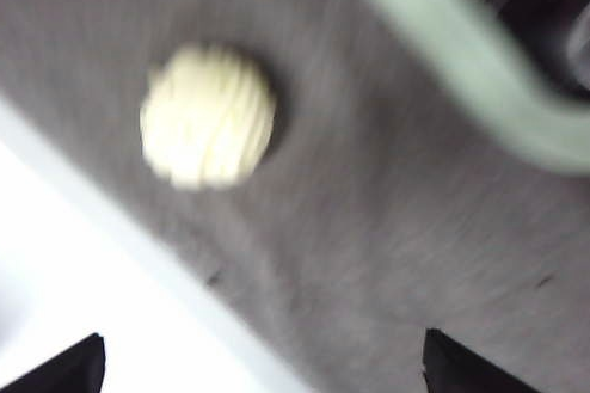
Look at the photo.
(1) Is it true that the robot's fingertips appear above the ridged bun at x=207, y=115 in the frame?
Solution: No.
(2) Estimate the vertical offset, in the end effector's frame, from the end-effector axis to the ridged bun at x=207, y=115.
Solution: Go 0.035 meters up.
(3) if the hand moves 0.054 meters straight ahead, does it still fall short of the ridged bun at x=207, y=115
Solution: Yes
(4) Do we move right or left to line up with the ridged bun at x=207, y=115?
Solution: Left, that's it.
